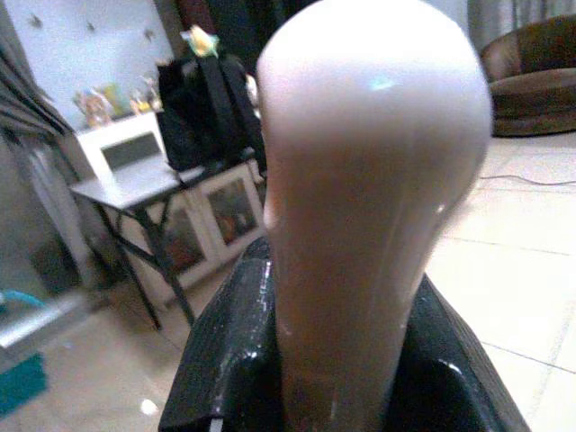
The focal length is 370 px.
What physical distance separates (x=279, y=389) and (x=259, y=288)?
0.017 metres

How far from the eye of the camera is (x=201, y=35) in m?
0.883

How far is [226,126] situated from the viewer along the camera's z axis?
90.2 cm

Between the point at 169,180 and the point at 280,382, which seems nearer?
the point at 280,382

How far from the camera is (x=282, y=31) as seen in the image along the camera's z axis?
0.062 meters

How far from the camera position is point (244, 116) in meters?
0.930

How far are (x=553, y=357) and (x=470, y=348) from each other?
1.140 metres

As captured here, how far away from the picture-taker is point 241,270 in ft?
0.232

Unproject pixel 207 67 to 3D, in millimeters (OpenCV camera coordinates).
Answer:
(-201, -361, 875)

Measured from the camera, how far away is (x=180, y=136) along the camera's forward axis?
3.197 feet

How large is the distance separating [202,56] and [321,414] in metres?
0.944

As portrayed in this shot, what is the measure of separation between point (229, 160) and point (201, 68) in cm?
23.3

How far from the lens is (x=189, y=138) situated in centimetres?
97.8

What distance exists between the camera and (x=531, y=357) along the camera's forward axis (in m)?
0.959

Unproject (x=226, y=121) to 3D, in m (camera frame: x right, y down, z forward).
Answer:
(-0.160, -0.234, 0.900)

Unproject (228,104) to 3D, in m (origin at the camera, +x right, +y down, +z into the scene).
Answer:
(-0.155, -0.275, 0.896)

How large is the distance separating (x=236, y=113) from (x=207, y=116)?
0.242ft

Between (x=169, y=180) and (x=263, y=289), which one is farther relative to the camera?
(x=169, y=180)

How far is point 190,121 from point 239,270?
38.02 inches

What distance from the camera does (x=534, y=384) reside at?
0.896 m

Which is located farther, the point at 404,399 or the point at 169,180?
the point at 169,180
